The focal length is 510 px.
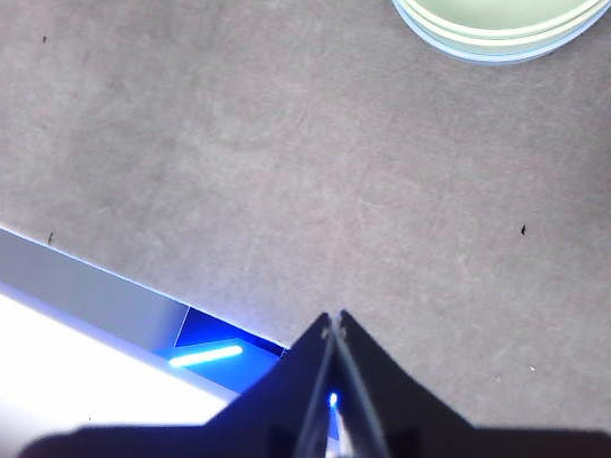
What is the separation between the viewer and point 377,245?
0.347 m

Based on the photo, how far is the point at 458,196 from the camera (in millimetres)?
333

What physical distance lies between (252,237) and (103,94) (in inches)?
6.51

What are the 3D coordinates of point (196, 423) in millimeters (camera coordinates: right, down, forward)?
(-79, 141, 382)

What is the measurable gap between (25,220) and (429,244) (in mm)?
317

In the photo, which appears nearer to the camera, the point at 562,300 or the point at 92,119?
the point at 562,300

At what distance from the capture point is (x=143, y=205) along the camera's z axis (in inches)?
15.63

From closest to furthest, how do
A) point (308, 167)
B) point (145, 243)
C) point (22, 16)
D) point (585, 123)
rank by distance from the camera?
point (585, 123) < point (308, 167) < point (145, 243) < point (22, 16)

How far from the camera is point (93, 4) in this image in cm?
41.6

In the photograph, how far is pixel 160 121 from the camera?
1.296ft

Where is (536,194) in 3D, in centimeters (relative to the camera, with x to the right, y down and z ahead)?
(14.6, -2.2, 32.0)

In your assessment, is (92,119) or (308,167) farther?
(92,119)

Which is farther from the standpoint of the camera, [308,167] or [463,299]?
[308,167]

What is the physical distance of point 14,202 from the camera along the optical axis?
1.408ft

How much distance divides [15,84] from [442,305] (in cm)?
37.8

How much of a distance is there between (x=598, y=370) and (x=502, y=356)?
0.056 meters

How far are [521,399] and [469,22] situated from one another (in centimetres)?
24.4

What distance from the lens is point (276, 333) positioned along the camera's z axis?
36.5 centimetres

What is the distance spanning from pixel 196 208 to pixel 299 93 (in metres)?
0.113

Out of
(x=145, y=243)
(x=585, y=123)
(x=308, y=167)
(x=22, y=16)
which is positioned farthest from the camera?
(x=22, y=16)

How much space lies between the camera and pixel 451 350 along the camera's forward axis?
331 mm

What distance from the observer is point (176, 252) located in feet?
1.273

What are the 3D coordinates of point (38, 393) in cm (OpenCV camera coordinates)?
(-20.8, 12.9, 41.9)
